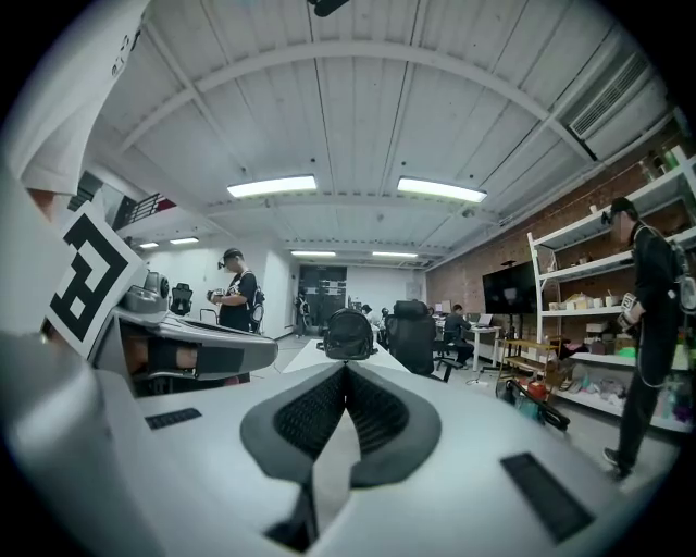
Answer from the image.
Prompt: Estimate the distance between the camera and pixel <312, 176>. Measure in cm.
Response: 162

Prompt: Quick one: depth of pixel <422, 317>, in cm?
Response: 153

Prompt: Pixel <302, 322> closer than 200 cm to the lens?
Response: no

